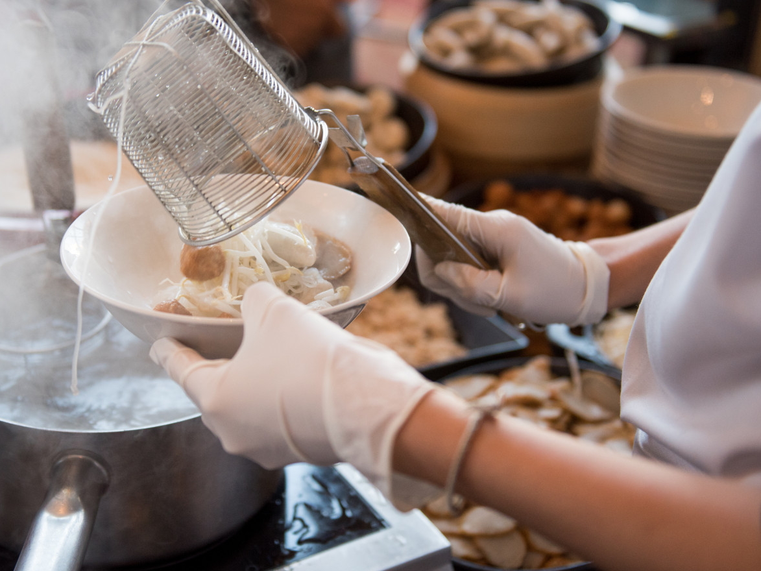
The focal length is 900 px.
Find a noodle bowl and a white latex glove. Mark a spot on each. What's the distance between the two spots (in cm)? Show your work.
Noodle bowl: pixel (160, 245), depth ≈ 59.2 cm
White latex glove: pixel (303, 392), depth ≈ 46.4 cm
Gap across the image ≈ 12.3 cm
Depth gap = 59.2 − 46.4 = 12.8 cm
Straight-line distance = √(gap across the image² + depth gap²) = √(12.3² + 12.8²) = 17.8 cm
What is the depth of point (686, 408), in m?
0.47
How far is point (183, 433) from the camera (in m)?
0.54
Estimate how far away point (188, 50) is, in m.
0.49
